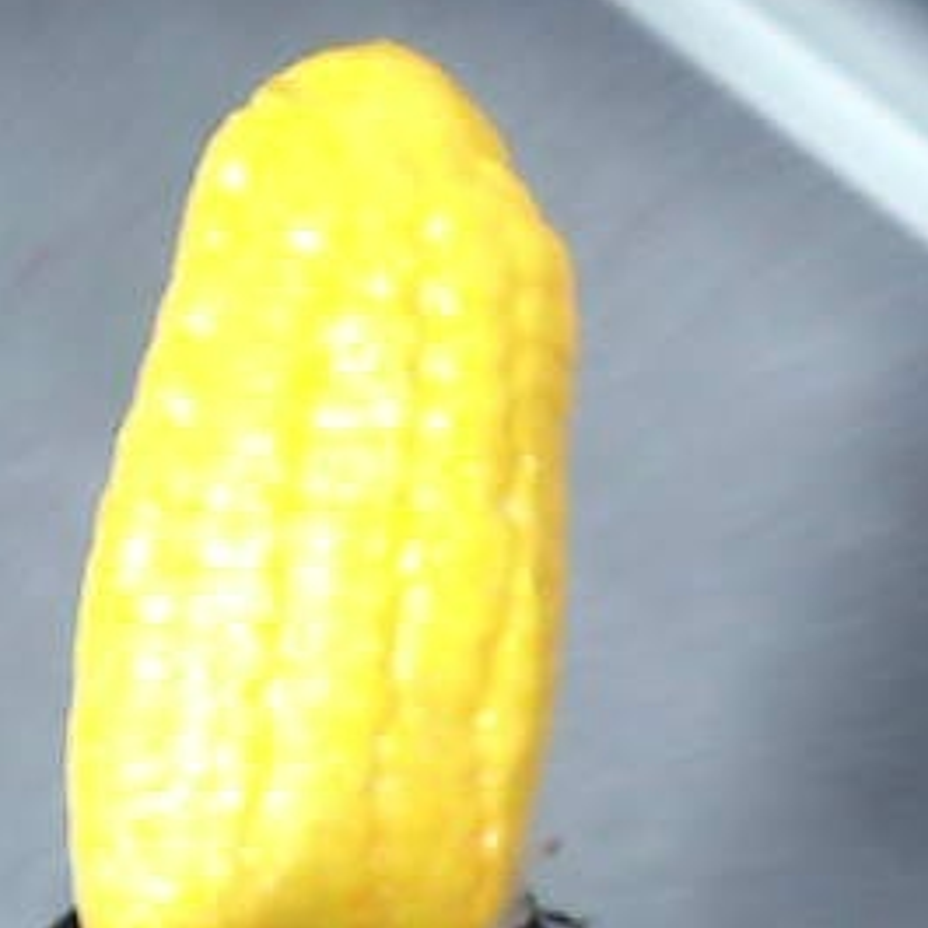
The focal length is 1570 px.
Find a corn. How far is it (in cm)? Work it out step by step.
Pixel: (323, 572)
Opposite edges: (70, 754), (531, 793)
Span in the image = √((531 − 70)² + (793 − 754)²) = 463 px
Actual span ≈ 3.4 cm
Distance from the camera = focal length × actual span ÷ span in the image = 1570 × 3.4 ÷ 463 = 11.5 cm
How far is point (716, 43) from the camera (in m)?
0.311
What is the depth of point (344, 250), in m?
0.113
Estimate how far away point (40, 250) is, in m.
0.353
